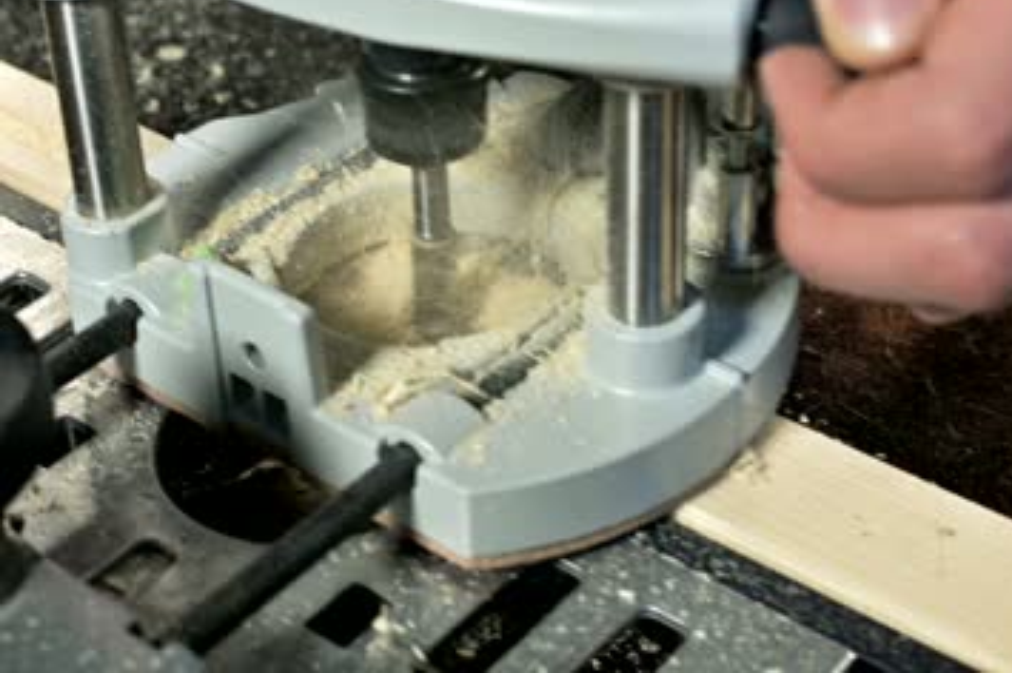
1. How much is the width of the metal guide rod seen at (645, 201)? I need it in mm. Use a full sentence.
The physical width of the metal guide rod seen at (645, 201) comes out to 17 mm.
